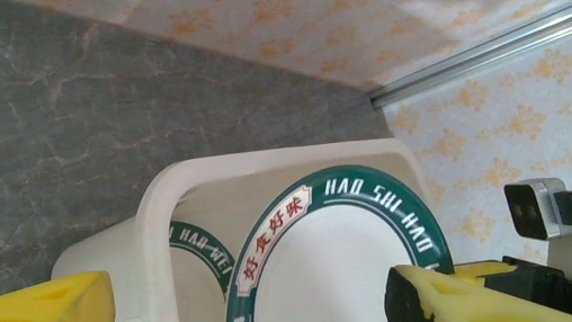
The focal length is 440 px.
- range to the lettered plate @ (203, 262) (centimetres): 41.7
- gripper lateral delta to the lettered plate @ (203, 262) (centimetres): left 4.4
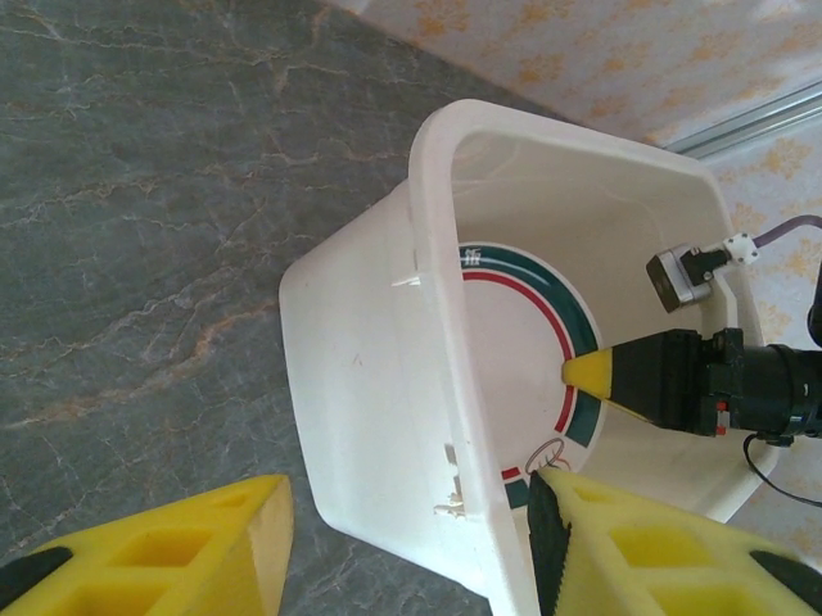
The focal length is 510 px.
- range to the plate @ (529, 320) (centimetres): 36.5
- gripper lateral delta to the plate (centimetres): right 8.5
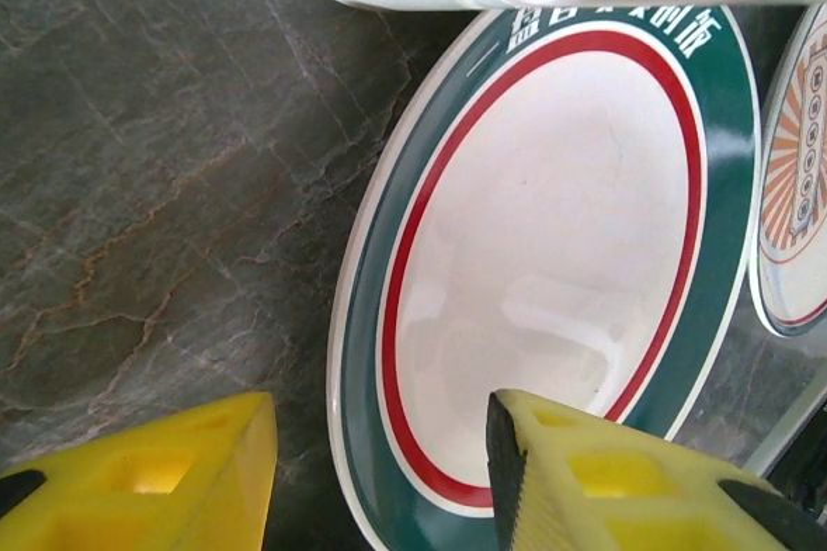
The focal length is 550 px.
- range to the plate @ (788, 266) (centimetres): 26.8
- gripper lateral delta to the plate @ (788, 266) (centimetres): right 20.0
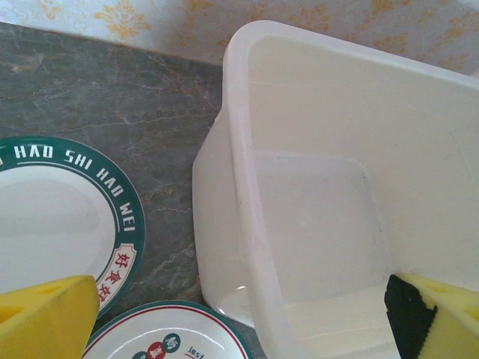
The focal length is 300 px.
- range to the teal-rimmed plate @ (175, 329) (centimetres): 27.5
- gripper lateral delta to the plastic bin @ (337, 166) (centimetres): right 14.2
